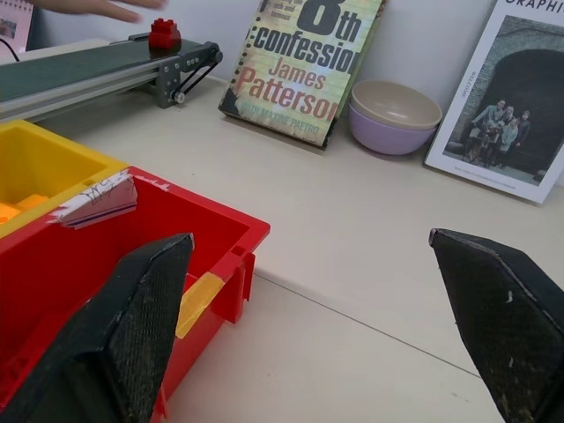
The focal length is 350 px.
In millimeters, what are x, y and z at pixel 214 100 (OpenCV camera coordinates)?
(-108, -189, 589)

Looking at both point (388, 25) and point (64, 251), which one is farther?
point (388, 25)

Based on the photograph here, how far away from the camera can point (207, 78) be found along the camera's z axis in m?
0.65

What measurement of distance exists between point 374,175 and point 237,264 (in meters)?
0.32

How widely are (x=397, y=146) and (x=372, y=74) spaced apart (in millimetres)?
168

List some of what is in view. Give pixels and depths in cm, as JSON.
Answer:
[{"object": "block", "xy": [163, 33], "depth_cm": 53.3}]

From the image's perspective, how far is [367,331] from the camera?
27.4cm

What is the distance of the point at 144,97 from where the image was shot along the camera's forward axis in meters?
0.55

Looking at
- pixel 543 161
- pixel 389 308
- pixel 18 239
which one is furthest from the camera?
pixel 543 161

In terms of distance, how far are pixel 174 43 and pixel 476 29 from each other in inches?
18.43

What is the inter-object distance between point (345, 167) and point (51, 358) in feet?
1.49

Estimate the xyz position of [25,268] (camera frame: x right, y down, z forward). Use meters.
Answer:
(-0.141, 0.032, 0.191)

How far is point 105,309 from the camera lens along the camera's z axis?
0.204 feet

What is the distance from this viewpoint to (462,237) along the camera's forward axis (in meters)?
0.09

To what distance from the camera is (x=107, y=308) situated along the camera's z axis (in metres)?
0.06

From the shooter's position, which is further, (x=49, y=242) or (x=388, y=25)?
(x=388, y=25)

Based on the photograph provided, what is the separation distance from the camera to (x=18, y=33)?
80.7 centimetres

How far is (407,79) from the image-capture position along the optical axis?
1.919 ft
